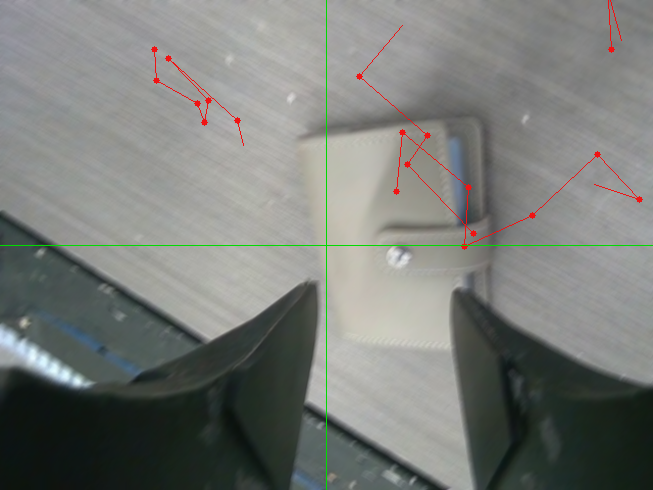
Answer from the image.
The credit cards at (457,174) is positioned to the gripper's right.
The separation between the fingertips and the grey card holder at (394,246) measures 4.1 cm.
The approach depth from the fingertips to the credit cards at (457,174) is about 4.8 cm.
